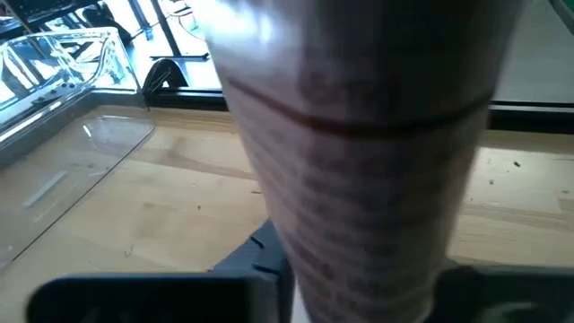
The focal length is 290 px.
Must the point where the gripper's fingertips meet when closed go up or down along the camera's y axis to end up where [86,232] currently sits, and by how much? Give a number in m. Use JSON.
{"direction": "down", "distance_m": 0.039}

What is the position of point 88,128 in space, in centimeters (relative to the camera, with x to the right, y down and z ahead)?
(-26.5, -4.5, 37.4)

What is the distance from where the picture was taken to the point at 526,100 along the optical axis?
24.0cm

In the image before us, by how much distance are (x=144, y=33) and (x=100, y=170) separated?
12.713 ft

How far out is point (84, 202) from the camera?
0.881 ft

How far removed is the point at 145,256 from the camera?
213mm

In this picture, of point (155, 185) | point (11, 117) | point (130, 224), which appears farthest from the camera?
point (11, 117)

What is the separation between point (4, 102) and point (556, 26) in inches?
124.03

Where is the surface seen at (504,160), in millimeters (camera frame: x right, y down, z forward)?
(162, -2, 221)

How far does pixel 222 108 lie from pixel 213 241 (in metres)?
0.183

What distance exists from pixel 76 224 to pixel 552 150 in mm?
389

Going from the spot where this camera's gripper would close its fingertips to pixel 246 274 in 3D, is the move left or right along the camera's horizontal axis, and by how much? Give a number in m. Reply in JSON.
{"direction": "left", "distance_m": 0.017}

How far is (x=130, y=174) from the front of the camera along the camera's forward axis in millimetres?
289

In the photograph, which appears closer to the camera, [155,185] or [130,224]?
[130,224]

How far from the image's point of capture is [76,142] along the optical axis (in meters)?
0.354

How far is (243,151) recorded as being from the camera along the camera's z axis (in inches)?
11.22

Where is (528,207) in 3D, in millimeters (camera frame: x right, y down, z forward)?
(153, 29, 188)

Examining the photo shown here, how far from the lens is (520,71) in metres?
1.845

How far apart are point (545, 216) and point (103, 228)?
1.055 ft

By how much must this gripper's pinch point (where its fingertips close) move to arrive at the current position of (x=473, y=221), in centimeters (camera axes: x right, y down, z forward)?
(10.6, 1.9, 7.9)

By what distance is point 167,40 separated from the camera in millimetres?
3086

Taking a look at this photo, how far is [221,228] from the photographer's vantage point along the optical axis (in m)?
0.220

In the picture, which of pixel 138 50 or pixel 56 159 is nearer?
pixel 56 159

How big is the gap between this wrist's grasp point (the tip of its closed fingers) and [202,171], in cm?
18.9

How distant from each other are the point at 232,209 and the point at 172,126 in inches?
6.57

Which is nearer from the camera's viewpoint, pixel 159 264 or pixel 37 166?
pixel 159 264

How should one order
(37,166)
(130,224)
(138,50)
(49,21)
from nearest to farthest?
(130,224) → (37,166) → (49,21) → (138,50)
